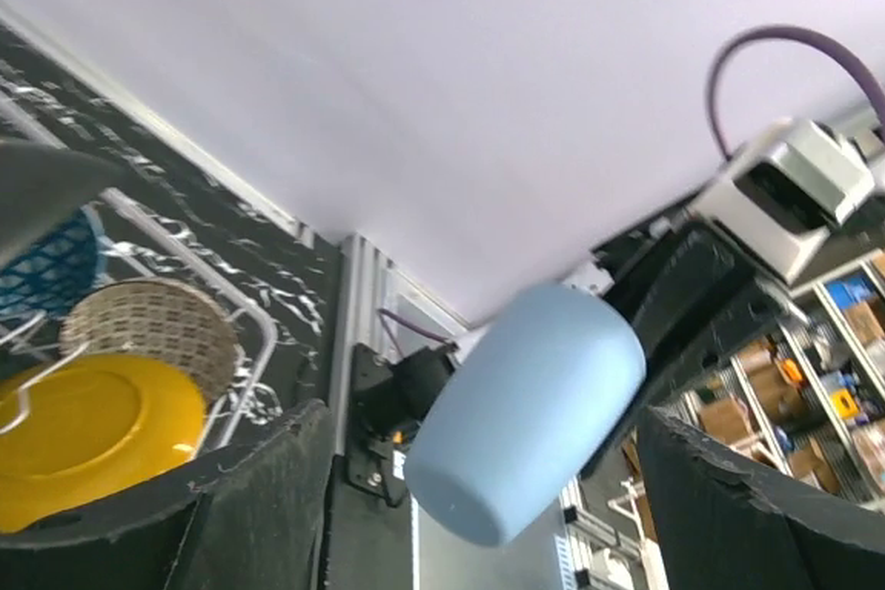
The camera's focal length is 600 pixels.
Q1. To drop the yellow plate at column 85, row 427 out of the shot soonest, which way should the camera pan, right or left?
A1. right

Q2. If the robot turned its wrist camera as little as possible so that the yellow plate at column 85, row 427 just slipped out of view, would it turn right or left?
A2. right

